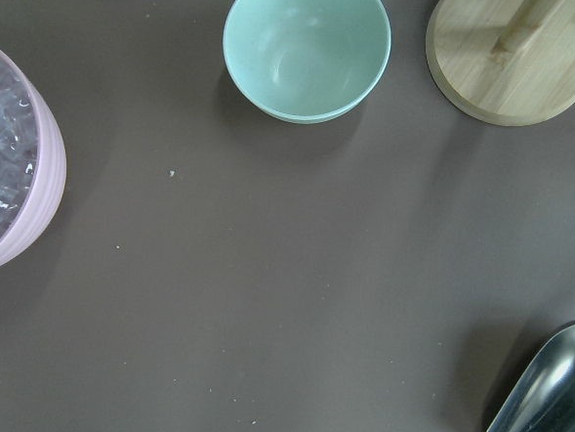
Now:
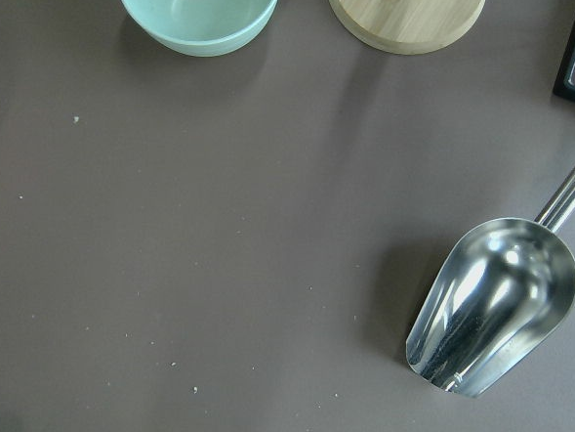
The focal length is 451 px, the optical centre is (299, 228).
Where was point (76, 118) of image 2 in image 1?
[172, 173]
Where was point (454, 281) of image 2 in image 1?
[541, 374]
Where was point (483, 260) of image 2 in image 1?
[572, 353]
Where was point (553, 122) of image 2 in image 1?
out of view
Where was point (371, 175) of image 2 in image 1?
[460, 250]
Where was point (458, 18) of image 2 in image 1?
[564, 91]
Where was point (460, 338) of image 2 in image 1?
[542, 429]
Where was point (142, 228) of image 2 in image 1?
[229, 286]
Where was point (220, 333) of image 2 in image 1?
[299, 397]
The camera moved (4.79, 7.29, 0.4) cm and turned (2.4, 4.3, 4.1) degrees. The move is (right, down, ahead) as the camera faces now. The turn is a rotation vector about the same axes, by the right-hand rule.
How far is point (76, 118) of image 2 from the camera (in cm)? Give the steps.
In image 1: (172, 173)
Lens distortion: small
Corrected for the turn = (172, 173) rotated by (-2.4, -4.3, -4.1) degrees = (132, 202)
Disparity in y = 202 - 118 = 84 px
Pixels from centre = 202 - 228 = -26 px
Depth = (focal length * move down - pixels from centre * move ahead) / disparity = (451 * 7.29 - (-26) * 0.4) / 84 = (3287.79 - (-10.4)) / 84 = 3298.19 / 84 = 39.3 cm
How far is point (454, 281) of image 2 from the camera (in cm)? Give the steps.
In image 1: (541, 374)
Lens distortion: small
Corrected for the turn = (541, 374) rotated by (-2.4, -4.3, -4.1) degrees = (512, 373)
Disparity in y = 373 - 281 = 92 px
Pixels from centre = 373 - 228 = 145 px
Depth = (focal length * move down - pixels from centre * move ahead) / disparity = (451 * 7.29 - 145 * 0.4) / 92 = (3287.79 - 58) / 92 = 3229.79 / 92 = 35.1 cm
